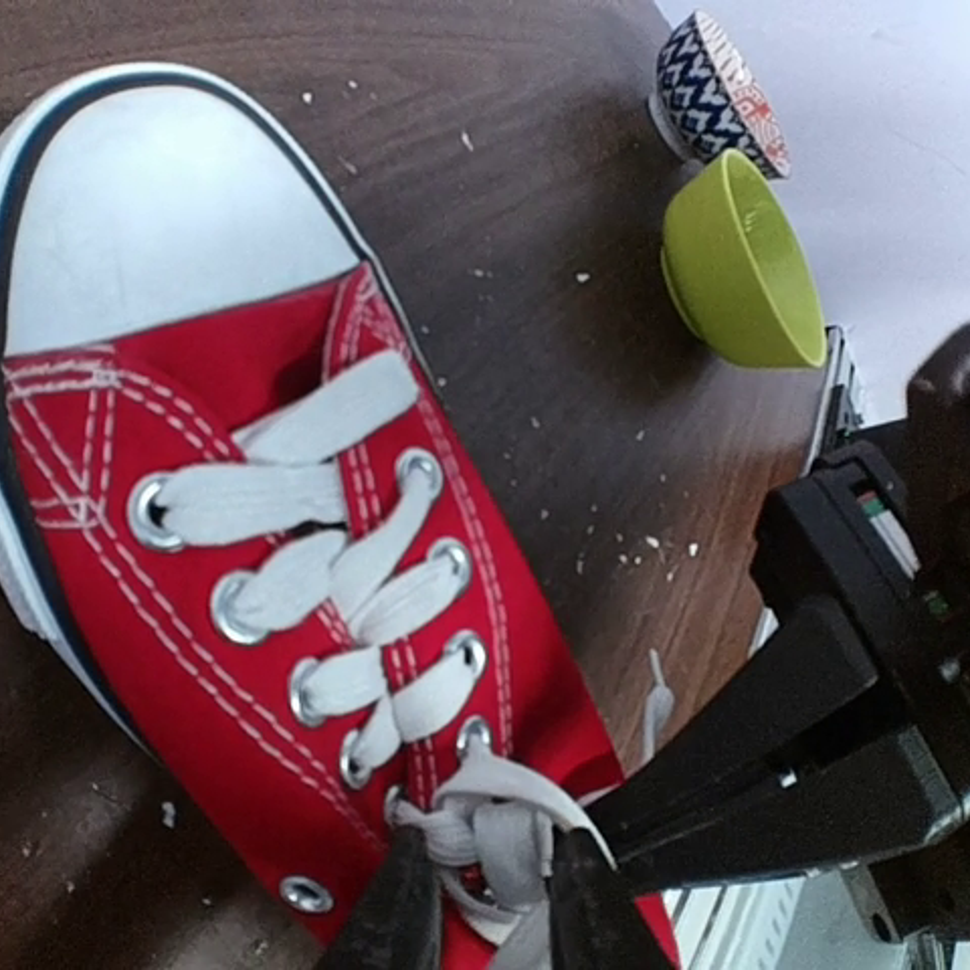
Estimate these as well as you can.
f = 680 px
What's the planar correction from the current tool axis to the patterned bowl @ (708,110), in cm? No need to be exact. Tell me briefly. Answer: Shift 11 centimeters right and 15 centimeters up.
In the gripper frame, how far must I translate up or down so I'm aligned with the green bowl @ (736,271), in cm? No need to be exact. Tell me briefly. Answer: I'd say 7 centimeters up.
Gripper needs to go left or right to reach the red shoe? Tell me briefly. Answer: Going by the photo, left.
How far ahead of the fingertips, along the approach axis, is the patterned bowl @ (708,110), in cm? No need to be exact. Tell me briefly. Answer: Roughly 30 centimeters.
